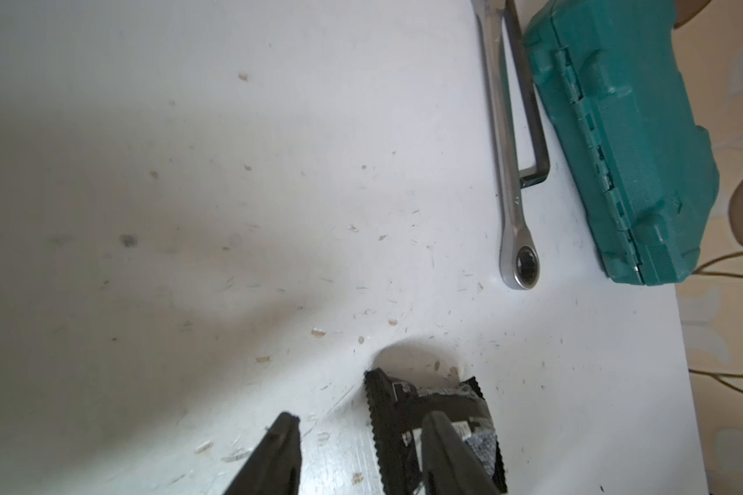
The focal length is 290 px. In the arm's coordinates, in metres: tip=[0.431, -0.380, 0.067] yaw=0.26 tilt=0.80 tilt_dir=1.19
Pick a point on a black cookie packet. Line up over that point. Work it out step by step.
Black cookie packet: pixel (400, 401)
Where the gripper would land: (311, 392)
Offset right in the image ≈ 0.036 m
Offset up in the image ≈ -0.004 m
Image right, in the arm's axes = (cos(yaw), sin(yaw)) = (cos(0.26), sin(0.26)) = (0.966, 0.257)
Image up, in the arm's axes = (-sin(yaw), cos(yaw)) = (-0.257, 0.966)
Move = offset right × image right + offset up × image up = 0.036 × (0.966, 0.257) + (-0.004) × (-0.257, 0.966) = (0.036, 0.005) m
Goal = tip + move = (0.431, -0.380) + (0.036, 0.005) = (0.467, -0.375) m
Length of the move = √(0.036² + 0.005²) = 0.036 m
Lined up already (within 0.02 m)? 0.036 ≥ 0.02, so no
